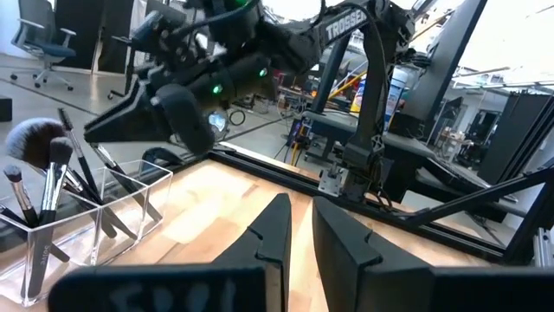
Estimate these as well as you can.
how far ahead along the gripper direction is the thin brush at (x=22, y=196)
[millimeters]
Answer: 112 mm
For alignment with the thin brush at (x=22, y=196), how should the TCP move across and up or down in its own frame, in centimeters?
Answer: left: 22.8 cm, then down: 5.4 cm
